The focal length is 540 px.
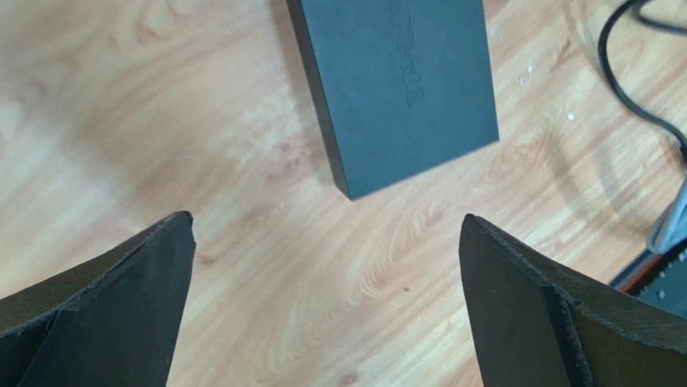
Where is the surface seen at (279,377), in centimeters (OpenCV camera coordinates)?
(-4.2, 11.9, 35.4)

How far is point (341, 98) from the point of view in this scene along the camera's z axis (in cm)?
27.2

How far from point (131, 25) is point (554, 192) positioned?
0.989 feet

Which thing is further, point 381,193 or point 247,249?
point 381,193

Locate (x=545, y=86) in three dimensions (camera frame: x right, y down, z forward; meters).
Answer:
(0.133, -0.071, 0.353)

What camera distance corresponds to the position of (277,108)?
28.7cm

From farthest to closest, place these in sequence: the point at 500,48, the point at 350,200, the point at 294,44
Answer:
the point at 500,48 > the point at 350,200 > the point at 294,44

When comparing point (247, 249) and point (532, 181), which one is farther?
point (532, 181)

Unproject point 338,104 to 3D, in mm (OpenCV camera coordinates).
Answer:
(-3, -46, 273)

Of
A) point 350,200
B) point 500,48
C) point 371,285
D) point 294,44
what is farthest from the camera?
point 371,285

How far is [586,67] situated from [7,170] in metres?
0.351

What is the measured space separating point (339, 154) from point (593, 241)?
0.819 feet

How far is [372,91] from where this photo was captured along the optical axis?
10.94 inches

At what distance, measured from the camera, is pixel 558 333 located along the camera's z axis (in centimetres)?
8.8

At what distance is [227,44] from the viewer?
265mm

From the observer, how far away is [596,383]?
0.252 feet

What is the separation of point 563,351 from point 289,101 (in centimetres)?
22.5

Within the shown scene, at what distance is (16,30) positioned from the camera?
22.7 centimetres

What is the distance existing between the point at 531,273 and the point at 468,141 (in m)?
0.218

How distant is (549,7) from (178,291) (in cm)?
29.7

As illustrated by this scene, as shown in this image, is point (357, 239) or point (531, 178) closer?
point (357, 239)

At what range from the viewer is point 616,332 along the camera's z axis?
7.5 centimetres

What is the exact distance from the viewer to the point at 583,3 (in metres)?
0.341
